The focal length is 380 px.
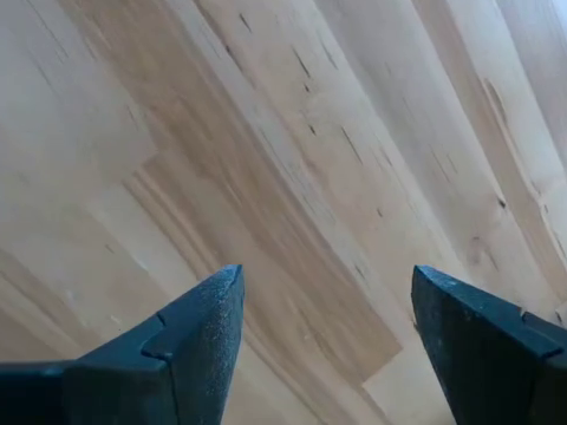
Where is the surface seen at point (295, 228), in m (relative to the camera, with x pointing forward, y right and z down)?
(0.191, 0.006, 0.008)

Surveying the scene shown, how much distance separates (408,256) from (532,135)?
0.338 ft

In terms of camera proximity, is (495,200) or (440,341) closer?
(440,341)

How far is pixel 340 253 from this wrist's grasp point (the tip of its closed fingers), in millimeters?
93

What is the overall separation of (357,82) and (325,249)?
0.277ft

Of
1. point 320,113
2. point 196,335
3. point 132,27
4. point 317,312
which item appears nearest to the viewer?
point 196,335

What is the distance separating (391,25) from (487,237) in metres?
0.132

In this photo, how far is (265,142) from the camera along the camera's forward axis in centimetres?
17.8

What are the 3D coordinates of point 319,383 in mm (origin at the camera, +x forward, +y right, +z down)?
(213, 20, 95)

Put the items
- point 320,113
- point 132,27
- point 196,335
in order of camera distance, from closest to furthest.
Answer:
1. point 196,335
2. point 132,27
3. point 320,113

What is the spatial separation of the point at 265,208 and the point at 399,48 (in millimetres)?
102

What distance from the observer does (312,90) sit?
0.588ft

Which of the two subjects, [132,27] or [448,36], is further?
[448,36]

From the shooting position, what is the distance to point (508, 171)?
21.8cm

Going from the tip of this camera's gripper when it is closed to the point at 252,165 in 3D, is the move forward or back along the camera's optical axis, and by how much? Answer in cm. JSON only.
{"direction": "forward", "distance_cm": 7.0}

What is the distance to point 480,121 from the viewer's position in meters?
0.206

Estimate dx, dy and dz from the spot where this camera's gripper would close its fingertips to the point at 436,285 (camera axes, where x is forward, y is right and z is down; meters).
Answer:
(-0.020, 0.022, -0.002)

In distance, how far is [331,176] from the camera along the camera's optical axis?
19.0 centimetres

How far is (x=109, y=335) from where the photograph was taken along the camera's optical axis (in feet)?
0.580

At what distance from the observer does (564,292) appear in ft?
0.820

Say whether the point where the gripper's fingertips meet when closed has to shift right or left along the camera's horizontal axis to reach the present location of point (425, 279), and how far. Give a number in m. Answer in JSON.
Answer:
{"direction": "right", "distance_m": 0.021}

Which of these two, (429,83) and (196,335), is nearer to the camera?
(196,335)

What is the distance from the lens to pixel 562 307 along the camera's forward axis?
252 mm

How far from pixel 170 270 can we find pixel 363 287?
101mm

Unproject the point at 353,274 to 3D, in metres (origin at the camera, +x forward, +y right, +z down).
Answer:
(0.205, 0.038, 0.033)

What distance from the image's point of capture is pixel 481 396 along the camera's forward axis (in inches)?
2.87

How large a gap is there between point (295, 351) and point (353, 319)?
3.6cm
